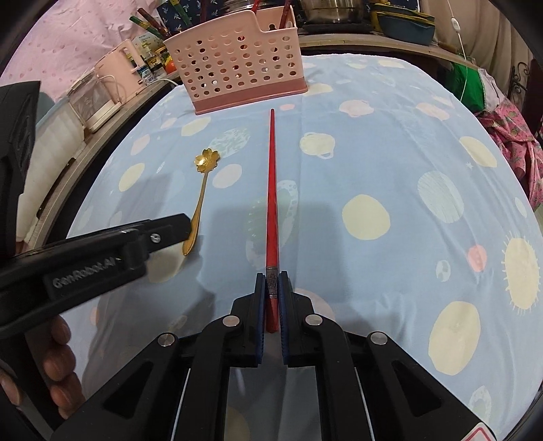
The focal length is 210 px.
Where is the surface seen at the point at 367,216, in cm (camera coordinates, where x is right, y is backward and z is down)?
(6.5, -13.4, -0.8)

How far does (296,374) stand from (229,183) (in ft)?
0.517

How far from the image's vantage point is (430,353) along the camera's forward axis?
3.09 inches

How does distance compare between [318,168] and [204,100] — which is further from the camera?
[204,100]

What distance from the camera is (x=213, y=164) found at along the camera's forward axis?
0.199 metres

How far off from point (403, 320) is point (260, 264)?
0.096 m

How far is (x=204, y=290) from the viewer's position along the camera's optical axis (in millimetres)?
134

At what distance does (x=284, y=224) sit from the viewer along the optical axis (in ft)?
0.482

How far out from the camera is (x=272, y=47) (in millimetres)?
204

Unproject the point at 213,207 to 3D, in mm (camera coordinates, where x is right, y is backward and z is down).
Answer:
(-50, -172, -17)

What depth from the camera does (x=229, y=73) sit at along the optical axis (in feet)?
0.767

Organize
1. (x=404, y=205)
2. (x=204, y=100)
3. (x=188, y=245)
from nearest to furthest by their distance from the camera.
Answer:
(x=404, y=205)
(x=188, y=245)
(x=204, y=100)

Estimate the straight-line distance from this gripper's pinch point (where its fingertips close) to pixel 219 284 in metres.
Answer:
0.037

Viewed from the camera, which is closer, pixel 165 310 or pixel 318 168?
pixel 165 310

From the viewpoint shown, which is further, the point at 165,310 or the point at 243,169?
the point at 243,169

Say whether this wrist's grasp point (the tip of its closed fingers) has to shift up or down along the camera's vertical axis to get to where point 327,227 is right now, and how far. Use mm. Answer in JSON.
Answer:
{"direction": "up", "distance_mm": 37}

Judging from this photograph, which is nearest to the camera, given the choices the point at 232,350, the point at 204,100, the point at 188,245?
the point at 232,350

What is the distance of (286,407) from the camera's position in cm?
8.4

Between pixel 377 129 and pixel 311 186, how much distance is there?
103 millimetres

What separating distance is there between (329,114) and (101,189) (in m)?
0.365

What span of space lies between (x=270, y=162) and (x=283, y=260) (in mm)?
91

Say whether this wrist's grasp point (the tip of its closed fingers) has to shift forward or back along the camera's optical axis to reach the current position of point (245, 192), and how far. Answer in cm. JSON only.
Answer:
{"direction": "forward", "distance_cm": 4.2}

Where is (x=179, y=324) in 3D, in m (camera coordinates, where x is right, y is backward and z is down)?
(-0.064, -0.124, 0.067)

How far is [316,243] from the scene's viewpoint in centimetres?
13.4

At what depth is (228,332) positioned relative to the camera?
0.222ft

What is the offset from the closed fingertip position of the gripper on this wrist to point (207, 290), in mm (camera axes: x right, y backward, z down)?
(-46, -4, 6)

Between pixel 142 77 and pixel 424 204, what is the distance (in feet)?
3.378
